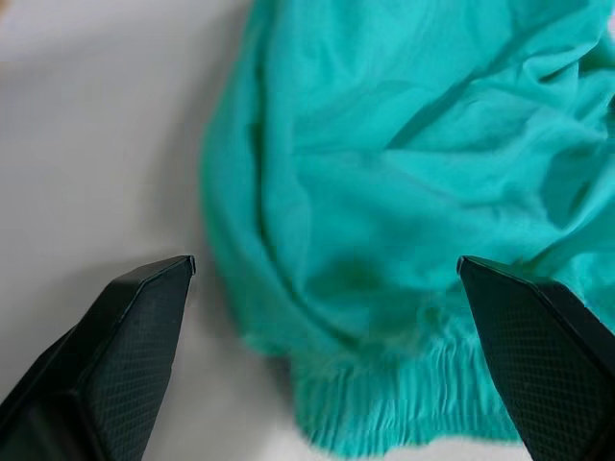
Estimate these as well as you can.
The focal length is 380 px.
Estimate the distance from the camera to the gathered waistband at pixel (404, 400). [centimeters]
~10.2 cm
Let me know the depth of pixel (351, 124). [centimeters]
~11.8 cm
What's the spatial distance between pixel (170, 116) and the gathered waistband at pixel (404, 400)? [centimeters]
~10.1 cm
